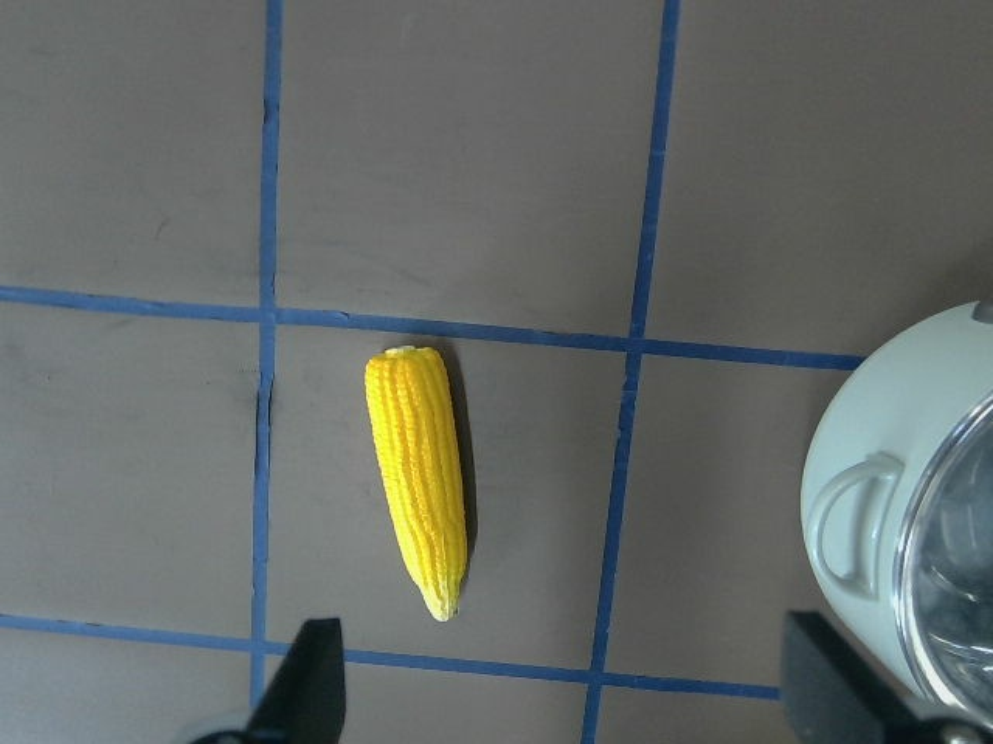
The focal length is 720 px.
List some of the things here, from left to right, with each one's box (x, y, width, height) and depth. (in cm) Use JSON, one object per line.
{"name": "yellow corn cob", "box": [365, 347, 102, 275], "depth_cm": 42.9}
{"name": "white pot with lid", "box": [801, 302, 192, 423], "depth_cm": 34.7}

